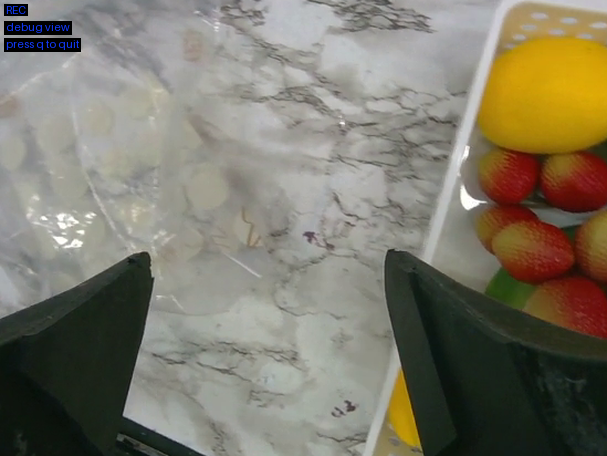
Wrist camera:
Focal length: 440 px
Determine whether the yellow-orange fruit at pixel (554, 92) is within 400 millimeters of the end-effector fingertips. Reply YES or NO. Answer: YES
